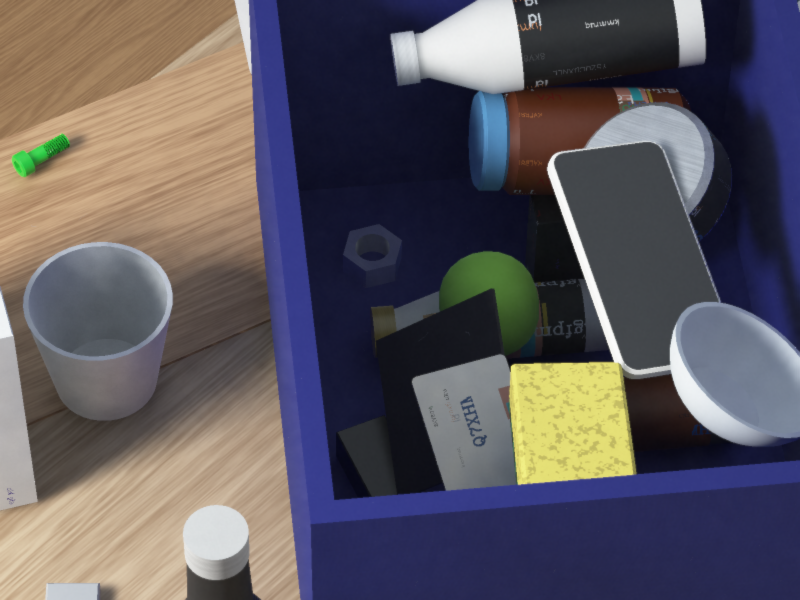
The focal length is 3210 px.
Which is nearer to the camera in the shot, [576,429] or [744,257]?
[576,429]

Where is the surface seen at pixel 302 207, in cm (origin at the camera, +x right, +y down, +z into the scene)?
(-6.0, -5.7, 196.9)

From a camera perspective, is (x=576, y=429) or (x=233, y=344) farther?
(x=233, y=344)

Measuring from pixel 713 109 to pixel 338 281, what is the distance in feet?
0.83

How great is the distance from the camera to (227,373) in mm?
1898

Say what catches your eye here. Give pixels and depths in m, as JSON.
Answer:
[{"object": "nut", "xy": [372, 243], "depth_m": 1.942}, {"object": "cup", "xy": [100, 321], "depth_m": 1.895}]

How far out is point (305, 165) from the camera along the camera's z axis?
1.96m

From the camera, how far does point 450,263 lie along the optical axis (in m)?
1.94

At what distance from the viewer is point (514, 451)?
5.522 feet

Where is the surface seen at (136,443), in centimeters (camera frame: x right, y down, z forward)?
(-15.3, 8.3, 186.7)

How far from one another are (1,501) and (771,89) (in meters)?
0.49

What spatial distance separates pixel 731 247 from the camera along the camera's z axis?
1953 millimetres

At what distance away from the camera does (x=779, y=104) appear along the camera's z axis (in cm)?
179.0

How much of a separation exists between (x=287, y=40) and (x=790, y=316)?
332 mm

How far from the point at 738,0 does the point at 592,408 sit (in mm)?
328

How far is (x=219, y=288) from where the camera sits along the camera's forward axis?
193.4cm

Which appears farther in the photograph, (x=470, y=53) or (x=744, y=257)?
(x=744, y=257)

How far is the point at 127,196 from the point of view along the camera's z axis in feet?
6.49
